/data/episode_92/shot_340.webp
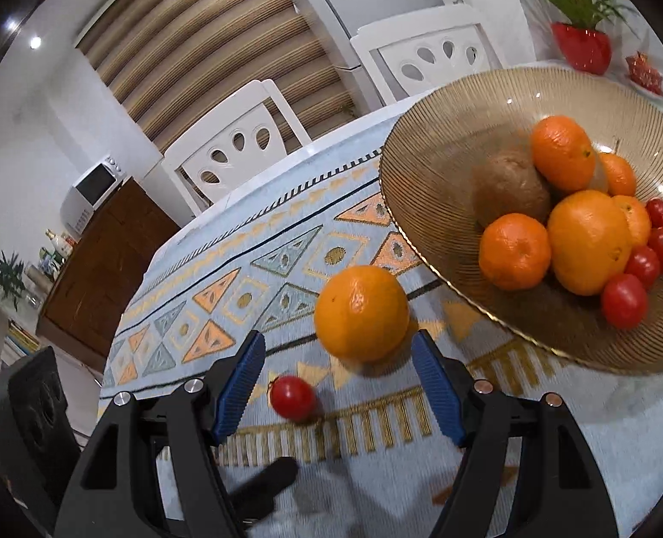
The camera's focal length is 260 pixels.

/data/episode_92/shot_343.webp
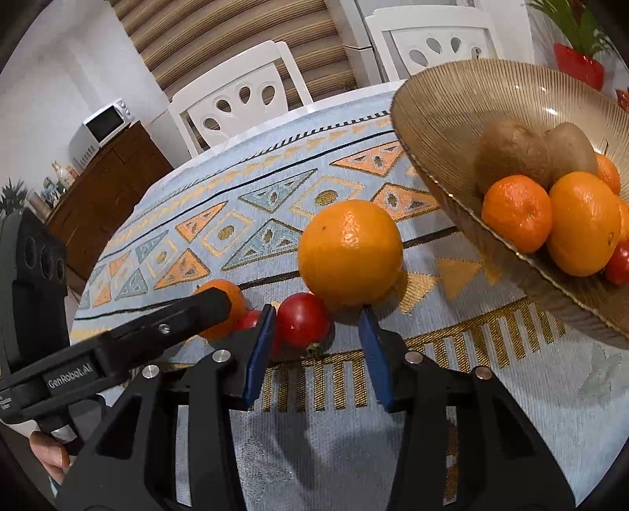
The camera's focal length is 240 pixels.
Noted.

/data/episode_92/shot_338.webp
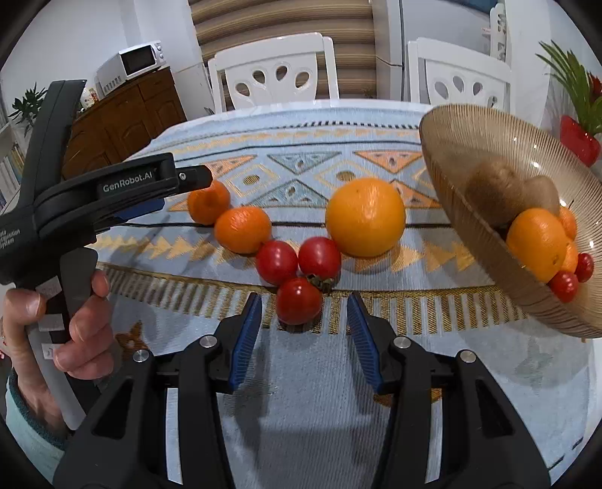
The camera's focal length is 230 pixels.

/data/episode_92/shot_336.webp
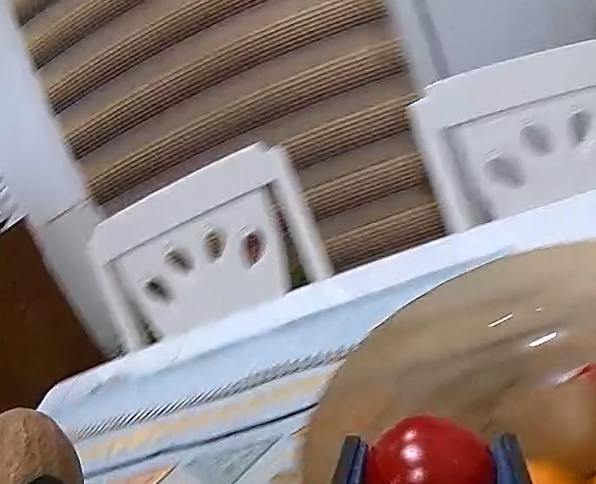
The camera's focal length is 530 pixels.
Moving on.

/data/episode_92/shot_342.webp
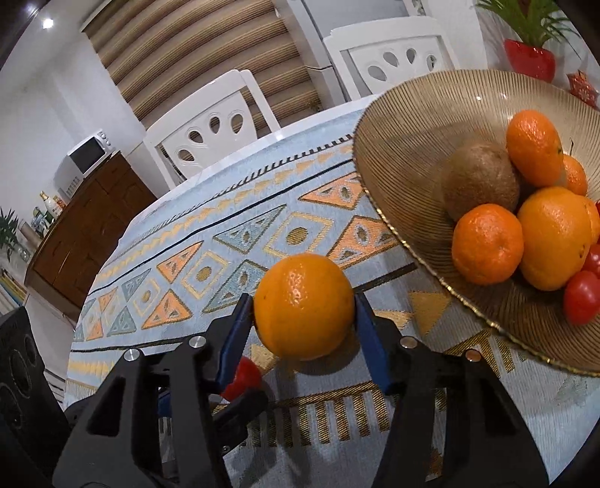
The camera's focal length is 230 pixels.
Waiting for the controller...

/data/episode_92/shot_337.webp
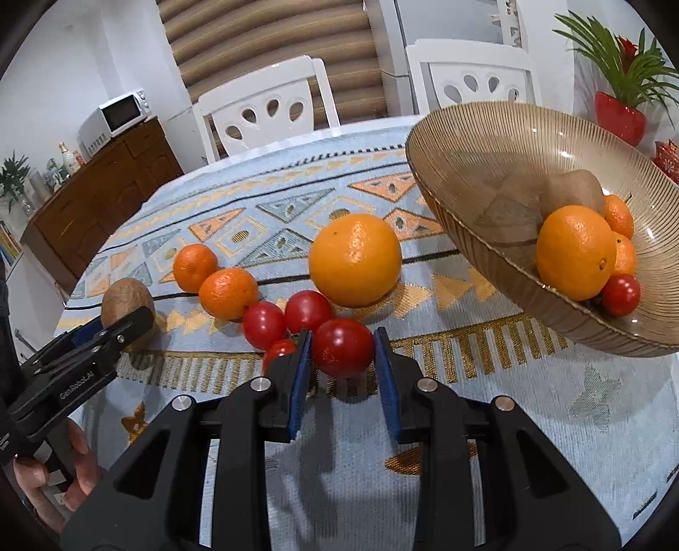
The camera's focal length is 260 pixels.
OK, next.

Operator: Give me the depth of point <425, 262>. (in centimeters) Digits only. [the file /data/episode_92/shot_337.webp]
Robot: 17.5
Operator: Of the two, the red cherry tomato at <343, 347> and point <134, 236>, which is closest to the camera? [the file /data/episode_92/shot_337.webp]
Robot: red cherry tomato at <343, 347>
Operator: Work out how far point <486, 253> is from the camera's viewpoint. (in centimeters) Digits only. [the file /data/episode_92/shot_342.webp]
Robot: 7.9
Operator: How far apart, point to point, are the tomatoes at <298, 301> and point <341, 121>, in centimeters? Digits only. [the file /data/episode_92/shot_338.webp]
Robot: 29.8
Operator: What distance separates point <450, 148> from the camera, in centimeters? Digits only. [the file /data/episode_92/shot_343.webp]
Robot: 15.4
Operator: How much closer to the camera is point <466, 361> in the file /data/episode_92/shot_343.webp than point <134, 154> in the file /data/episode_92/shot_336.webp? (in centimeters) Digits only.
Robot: 185.4
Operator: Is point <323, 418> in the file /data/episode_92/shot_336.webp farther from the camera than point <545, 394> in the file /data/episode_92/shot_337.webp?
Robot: yes
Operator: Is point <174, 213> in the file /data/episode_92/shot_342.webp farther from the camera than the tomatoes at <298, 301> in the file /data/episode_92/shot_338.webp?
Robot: yes
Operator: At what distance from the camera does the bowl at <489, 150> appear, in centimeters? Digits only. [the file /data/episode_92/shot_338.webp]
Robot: 19.2
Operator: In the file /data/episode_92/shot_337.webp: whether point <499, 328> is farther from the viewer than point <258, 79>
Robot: no
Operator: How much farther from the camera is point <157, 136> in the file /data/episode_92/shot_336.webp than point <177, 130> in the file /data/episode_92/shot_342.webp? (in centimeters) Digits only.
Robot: 138.2
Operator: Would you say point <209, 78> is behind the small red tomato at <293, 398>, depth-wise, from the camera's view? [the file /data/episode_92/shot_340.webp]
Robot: yes
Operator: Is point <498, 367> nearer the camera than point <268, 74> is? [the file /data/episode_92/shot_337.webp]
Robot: yes
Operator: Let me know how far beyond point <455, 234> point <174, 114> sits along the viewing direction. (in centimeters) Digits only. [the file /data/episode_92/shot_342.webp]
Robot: 40.4
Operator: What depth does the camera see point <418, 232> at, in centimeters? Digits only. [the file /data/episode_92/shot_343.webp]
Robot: 14.7
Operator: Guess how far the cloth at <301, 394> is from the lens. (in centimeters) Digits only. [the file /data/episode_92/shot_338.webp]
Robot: 11.1
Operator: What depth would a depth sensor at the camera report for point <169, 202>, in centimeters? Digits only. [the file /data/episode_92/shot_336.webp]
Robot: 82.5
